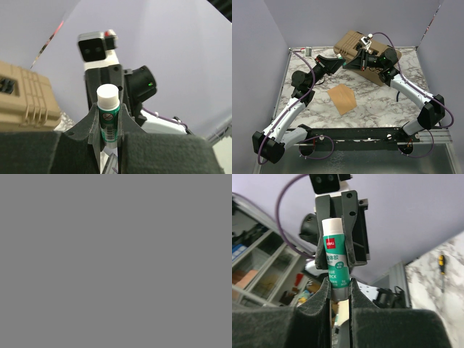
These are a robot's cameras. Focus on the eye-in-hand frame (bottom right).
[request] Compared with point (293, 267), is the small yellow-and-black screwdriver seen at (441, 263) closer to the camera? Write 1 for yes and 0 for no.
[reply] 1
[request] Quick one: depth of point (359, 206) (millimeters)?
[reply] about 201 mm
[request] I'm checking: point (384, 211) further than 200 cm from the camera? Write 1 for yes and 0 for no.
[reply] 0
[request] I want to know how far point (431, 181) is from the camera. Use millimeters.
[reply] about 512 mm
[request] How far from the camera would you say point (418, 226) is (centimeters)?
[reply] about 63 cm
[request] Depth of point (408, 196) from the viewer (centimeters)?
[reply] about 56 cm
